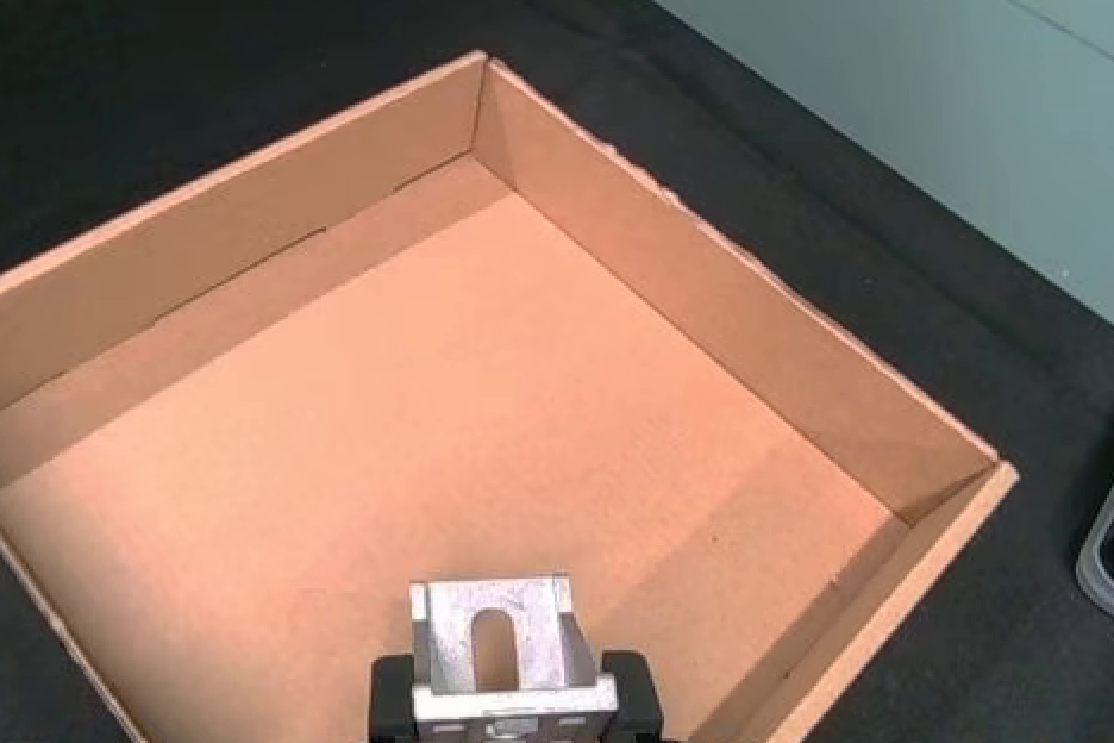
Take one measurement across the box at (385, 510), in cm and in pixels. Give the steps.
Physical span ≈ 20.4 cm
Edges: (108, 704), (749, 258)
Apparent span = √((749 - 108)² + (704 - 258)²) = 781 px
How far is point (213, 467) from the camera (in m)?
0.250
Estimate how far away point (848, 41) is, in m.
0.636
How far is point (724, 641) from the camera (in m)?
0.241
